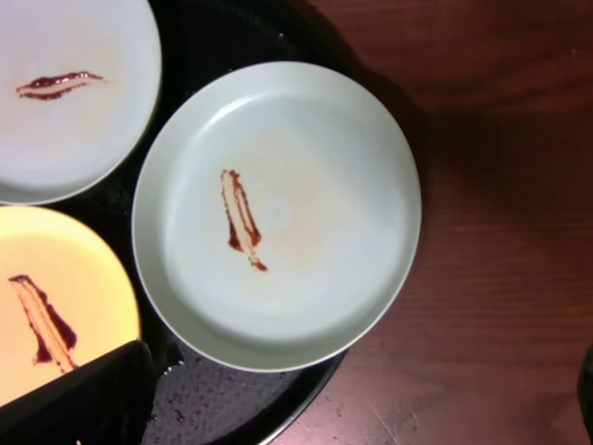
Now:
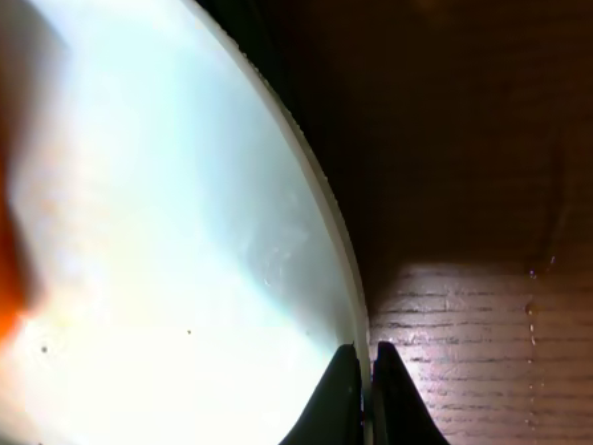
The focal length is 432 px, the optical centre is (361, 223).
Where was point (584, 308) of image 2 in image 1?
[481, 241]
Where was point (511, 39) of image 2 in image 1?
[451, 139]
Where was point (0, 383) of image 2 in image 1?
[203, 264]
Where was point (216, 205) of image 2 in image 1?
[344, 178]
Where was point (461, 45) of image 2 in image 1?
[434, 139]
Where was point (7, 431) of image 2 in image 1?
[192, 296]
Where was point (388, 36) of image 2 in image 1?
[409, 133]
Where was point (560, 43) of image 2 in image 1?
[467, 142]
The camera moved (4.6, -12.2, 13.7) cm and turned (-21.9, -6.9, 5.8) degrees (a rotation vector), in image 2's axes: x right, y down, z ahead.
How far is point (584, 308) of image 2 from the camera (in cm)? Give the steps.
Match in image 1: (481, 241)
Lens distortion: small
Corrected for the turn = (481, 241) rotated by (21.9, 6.9, -5.8) degrees = (542, 50)
Disparity in y = 50 - 308 = -258 px
Pixels from centre = 50 - 223 = -173 px
Depth = (focal length · move down - pixels from centre · move ahead) / disparity = (432 · (-12.2) - (-173) · 13.7) / (-258) = (-5270.4 - (-2370.1)) / (-258) = -2900.3 / (-258) = 11.2 cm
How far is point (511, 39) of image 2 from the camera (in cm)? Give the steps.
Match in image 1: (451, 139)
Lens distortion: small
Corrected for the turn = (451, 139) rotated by (21.9, 6.9, -5.8) degrees = (508, -78)
Disparity in y = -78 - 39 = -117 px
Pixels from centre = -78 - 223 = -301 px
Depth = (focal length · move down - pixels from centre · move ahead) / disparity = (432 · (-12.2) - (-301) · 13.7) / (-117) = (-5270.4 - (-4123.7)) / (-117) = -1146.7 / (-117) = 9.8 cm
